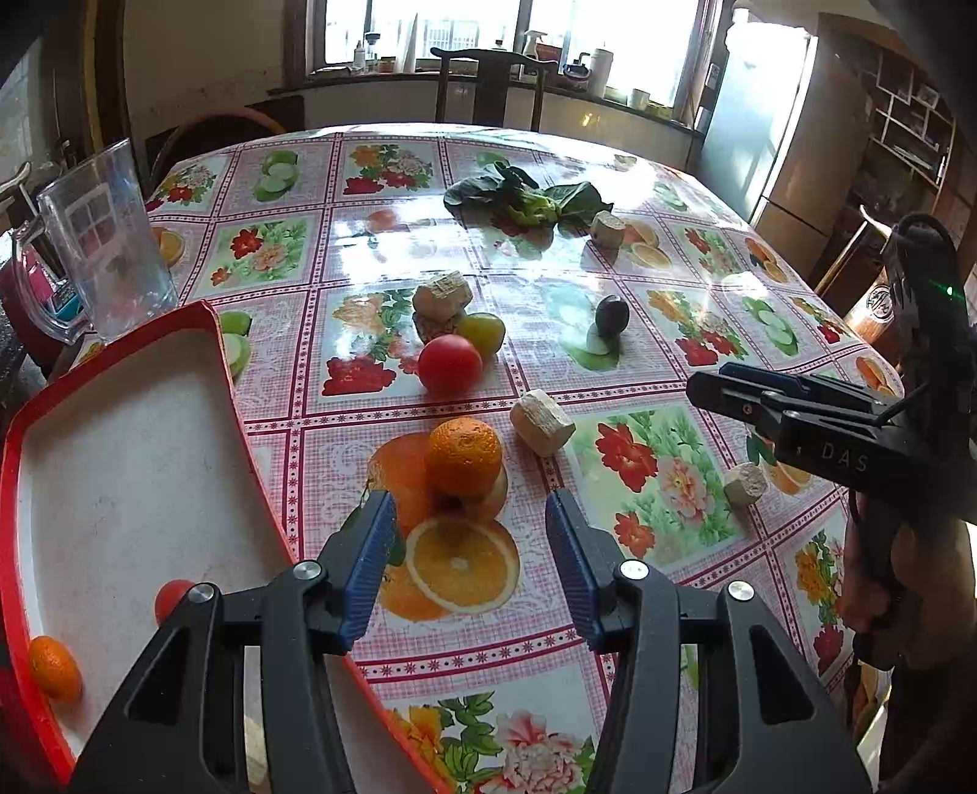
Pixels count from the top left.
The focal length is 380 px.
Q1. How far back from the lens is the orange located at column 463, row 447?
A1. 15.1 cm

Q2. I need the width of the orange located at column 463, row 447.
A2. 3.1 cm

